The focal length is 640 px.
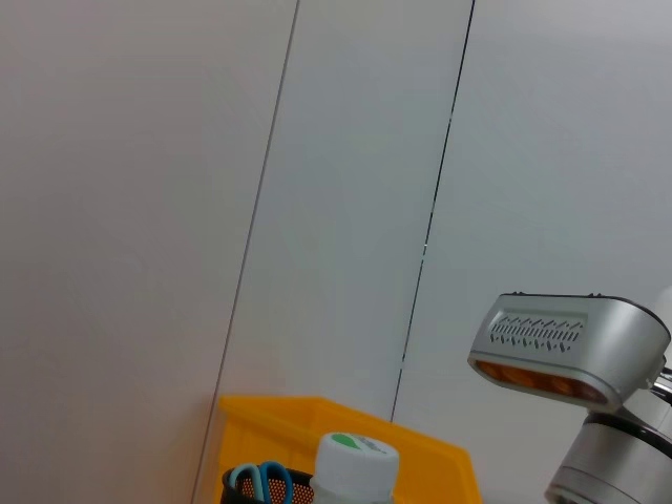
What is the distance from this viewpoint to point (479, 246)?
0.935 m

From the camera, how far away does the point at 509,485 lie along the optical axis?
0.874 meters

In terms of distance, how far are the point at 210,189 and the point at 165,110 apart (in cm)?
8.4

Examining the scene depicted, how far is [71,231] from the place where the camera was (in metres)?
0.464

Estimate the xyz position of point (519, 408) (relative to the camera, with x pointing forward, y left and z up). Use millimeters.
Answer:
(881, -260, -212)

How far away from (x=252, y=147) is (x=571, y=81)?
52.3cm

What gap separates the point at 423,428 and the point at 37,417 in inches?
23.89

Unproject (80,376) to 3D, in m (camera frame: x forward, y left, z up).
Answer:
(0.487, 0.188, -0.092)

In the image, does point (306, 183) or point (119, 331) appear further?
point (306, 183)

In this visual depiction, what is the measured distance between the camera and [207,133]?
56.3cm

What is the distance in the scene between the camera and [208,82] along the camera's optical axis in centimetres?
55.5

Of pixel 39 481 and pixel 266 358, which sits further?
pixel 266 358

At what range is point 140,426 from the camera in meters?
0.544

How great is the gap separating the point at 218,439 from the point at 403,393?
40.1 cm

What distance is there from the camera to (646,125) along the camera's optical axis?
2.785ft

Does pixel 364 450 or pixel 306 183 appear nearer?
pixel 364 450

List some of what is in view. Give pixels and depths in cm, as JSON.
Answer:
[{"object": "pen holder", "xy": [299, 486], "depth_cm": 45.9}, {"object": "bottle cap", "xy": [356, 462], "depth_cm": 23.5}, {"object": "yellow bin", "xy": [423, 463], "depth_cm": 59.4}, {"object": "blue scissors", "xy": [264, 482], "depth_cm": 44.1}]

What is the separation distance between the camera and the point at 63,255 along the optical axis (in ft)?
1.513
